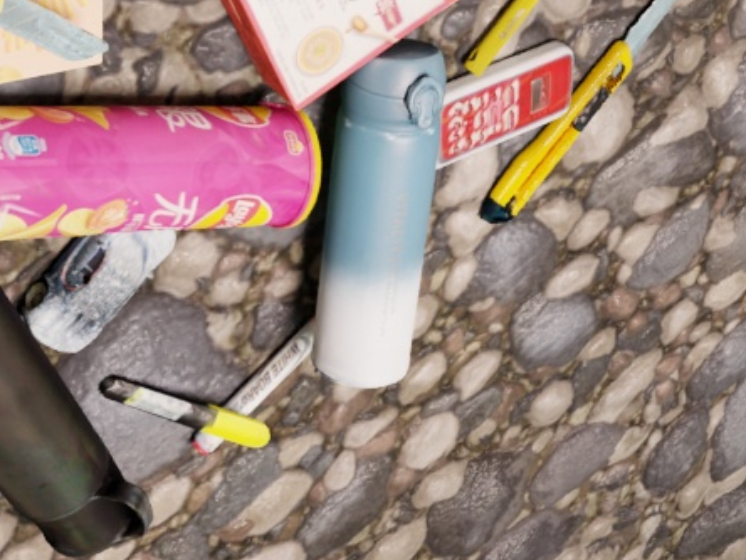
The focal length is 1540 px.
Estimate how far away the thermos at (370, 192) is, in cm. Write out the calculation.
Edges: (399, 43), (353, 388)
Physical size across the view ≈ 21.0 cm
Apparent size = sqrt((399 - 353)^2 + (388 - 43)^2) = 348 px
Depth = focal length * physical size / apparent size = 1540 * 21.0 / 348 = 92.9 cm
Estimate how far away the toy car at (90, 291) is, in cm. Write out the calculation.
Edges: (157, 230), (52, 351)
Physical size across the view ≈ 9.0 cm
Apparent size = sqrt((157 - 52)^2 + (351 - 230)^2) = 160 px
Depth = focal length * physical size / apparent size = 1540 * 9.0 / 160 = 86.6 cm
